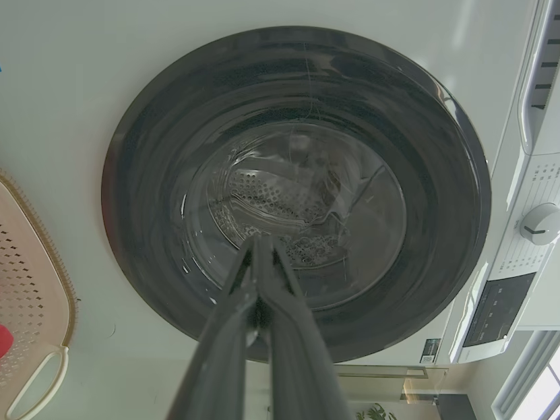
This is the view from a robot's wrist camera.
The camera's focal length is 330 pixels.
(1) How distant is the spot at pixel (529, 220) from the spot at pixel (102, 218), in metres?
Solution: approximately 0.566 m
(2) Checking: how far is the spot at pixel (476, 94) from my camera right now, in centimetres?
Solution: approximately 37.9 cm
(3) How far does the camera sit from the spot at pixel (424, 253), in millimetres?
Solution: approximately 431 mm
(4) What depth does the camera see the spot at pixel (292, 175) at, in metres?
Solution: approximately 0.455 m
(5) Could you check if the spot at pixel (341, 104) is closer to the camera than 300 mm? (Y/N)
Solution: N
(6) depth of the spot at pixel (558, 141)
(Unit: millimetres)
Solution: approximately 404 mm
